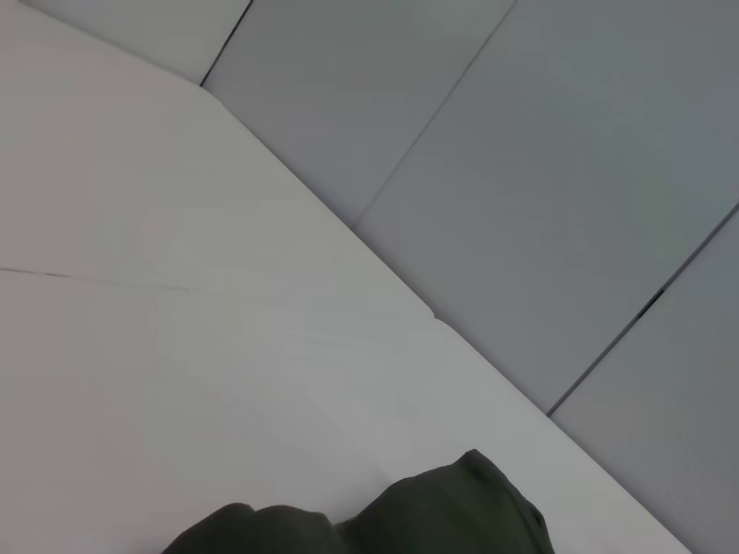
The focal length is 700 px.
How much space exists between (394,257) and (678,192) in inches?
14.33

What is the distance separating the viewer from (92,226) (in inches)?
20.17

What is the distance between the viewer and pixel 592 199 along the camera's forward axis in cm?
84.5

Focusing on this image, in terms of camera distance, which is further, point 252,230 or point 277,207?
point 277,207

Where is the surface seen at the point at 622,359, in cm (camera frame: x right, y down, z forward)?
(30.3, 9.1, 82.3)

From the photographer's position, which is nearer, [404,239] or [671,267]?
[671,267]

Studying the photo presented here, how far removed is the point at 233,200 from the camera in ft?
2.55

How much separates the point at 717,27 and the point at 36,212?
72.3 cm

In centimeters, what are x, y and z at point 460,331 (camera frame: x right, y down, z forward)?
(12.9, 6.6, 92.1)

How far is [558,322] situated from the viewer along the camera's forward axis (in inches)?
33.86

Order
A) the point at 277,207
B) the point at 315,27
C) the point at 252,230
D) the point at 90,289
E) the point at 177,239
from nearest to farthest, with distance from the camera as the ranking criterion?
the point at 90,289 → the point at 177,239 → the point at 252,230 → the point at 277,207 → the point at 315,27

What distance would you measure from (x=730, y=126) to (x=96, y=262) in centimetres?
67.2

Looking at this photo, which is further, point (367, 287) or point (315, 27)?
point (315, 27)

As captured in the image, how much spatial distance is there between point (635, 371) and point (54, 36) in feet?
2.62

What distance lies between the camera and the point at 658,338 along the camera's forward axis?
804 mm

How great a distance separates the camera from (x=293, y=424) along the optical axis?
0.46m

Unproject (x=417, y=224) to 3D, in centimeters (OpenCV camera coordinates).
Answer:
(7.6, -7.8, 96.0)

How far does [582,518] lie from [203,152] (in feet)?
1.89

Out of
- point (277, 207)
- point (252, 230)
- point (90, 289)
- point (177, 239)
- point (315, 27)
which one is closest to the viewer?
point (90, 289)

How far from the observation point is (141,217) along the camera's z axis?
1.901 feet

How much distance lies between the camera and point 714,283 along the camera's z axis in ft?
2.56

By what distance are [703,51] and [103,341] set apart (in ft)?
2.35

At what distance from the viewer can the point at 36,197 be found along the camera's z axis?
49.7 centimetres
